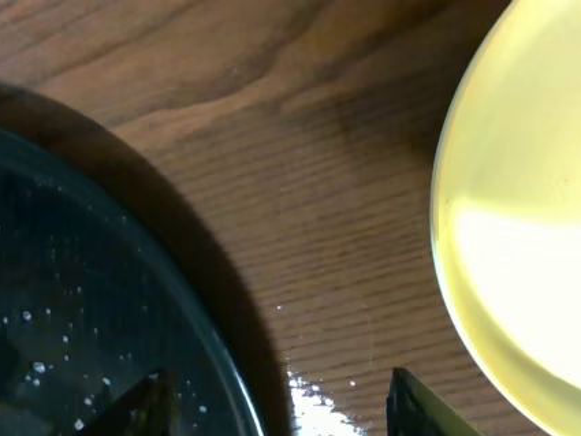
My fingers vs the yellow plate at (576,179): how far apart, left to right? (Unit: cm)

Right: 10.2 centimeters.

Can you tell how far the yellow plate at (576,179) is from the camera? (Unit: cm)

14.9 centimeters.

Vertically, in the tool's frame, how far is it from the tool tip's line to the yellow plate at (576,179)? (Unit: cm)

Up: 2.9 centimeters.

